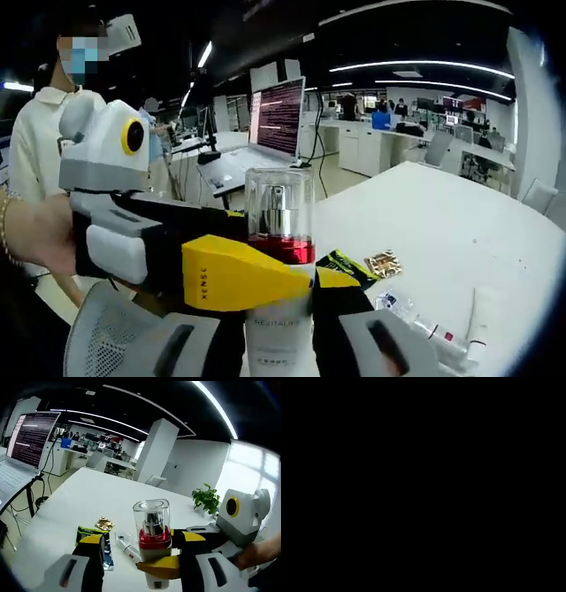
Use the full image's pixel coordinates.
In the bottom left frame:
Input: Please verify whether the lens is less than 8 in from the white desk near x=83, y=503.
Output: No
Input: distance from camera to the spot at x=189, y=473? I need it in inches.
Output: 117.5 in
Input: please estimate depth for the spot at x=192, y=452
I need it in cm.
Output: 302.6 cm
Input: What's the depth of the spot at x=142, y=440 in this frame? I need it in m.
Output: 5.274 m
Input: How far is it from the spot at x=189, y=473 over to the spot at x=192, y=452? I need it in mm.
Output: 791 mm
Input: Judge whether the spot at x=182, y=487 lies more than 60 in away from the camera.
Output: Yes
